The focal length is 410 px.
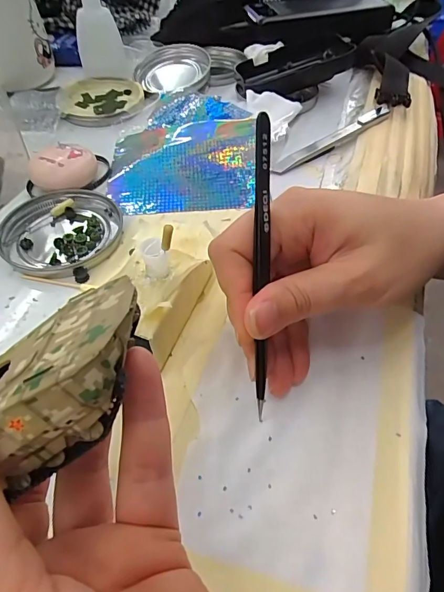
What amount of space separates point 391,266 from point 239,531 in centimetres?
12.7

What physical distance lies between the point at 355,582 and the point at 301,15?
1.603ft

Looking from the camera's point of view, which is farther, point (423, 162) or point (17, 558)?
point (423, 162)

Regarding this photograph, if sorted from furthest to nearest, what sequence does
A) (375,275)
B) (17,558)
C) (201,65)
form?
1. (201,65)
2. (375,275)
3. (17,558)

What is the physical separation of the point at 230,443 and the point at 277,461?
0.022 metres

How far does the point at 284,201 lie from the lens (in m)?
0.179

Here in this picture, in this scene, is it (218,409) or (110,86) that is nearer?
(218,409)

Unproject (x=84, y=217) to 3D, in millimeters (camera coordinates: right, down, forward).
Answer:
(-97, -56, 291)

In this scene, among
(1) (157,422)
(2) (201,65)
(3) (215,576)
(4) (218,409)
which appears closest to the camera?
(1) (157,422)

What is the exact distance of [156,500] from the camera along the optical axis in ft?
0.402

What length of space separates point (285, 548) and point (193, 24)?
1.639 feet

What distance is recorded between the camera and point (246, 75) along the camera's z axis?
403 millimetres

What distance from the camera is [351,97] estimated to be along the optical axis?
0.408 meters

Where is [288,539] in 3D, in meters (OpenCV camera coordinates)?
(0.026, 0.097, 0.163)

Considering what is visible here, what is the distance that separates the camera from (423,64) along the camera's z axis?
43.7 cm

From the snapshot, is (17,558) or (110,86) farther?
(110,86)

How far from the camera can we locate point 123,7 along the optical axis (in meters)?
0.504

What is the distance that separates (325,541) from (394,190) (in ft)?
0.794

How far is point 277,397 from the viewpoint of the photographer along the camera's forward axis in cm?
20.1

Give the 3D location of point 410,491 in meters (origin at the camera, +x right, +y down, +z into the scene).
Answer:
(0.080, 0.083, 0.174)

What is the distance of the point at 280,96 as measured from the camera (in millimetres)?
369

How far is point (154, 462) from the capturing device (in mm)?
124
